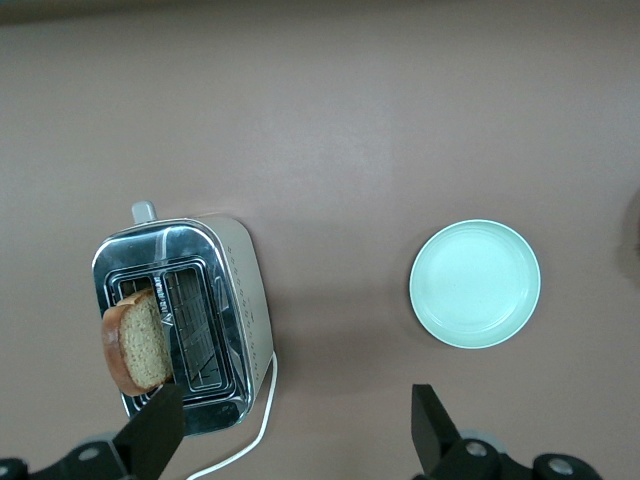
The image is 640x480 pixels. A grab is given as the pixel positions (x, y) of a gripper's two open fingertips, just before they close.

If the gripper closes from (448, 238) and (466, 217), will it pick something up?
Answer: No

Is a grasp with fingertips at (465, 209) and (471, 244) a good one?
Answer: Yes

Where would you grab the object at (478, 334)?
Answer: [[481, 316], [486, 355]]

